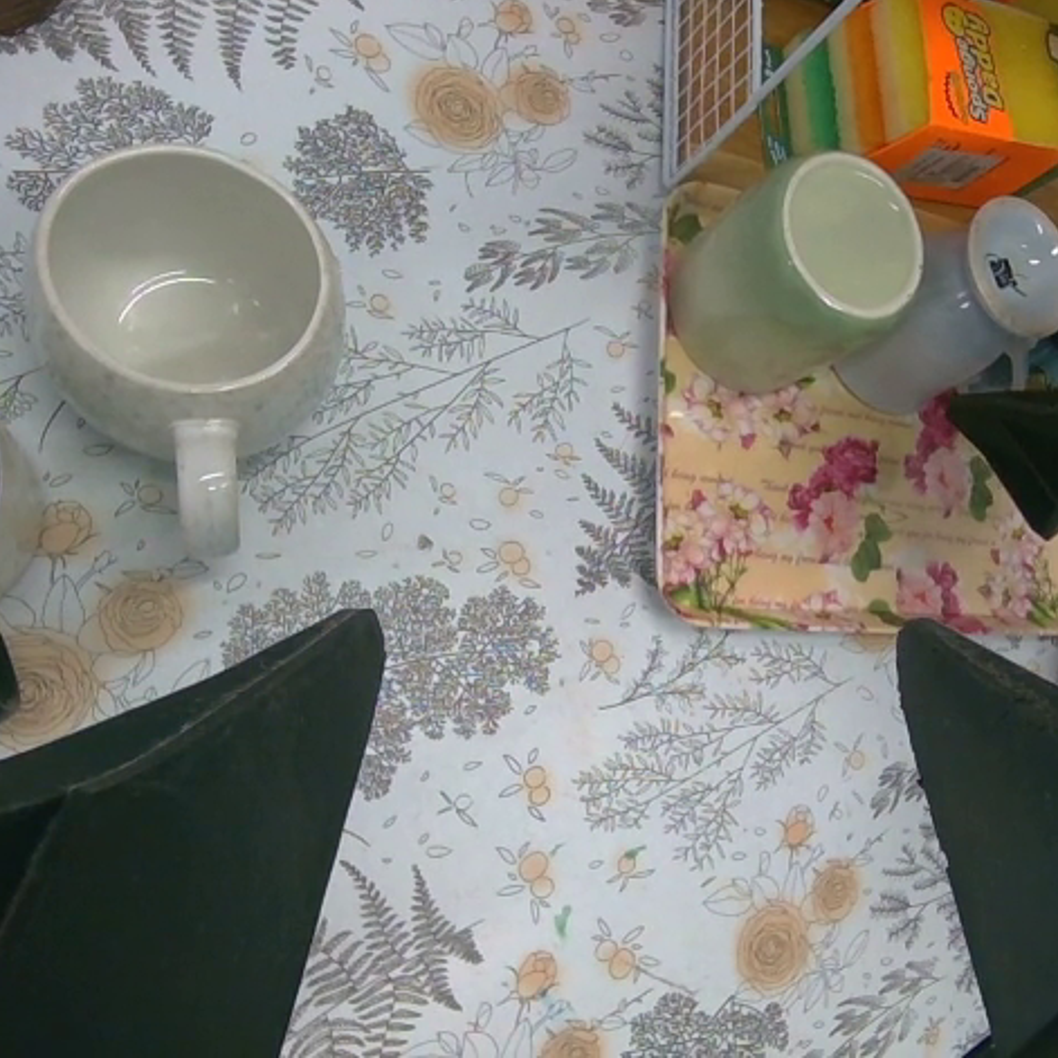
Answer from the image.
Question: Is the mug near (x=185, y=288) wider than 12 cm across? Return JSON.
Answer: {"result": false}

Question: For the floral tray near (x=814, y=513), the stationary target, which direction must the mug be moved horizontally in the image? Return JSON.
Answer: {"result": "right"}

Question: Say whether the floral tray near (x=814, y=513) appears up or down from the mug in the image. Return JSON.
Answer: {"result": "down"}

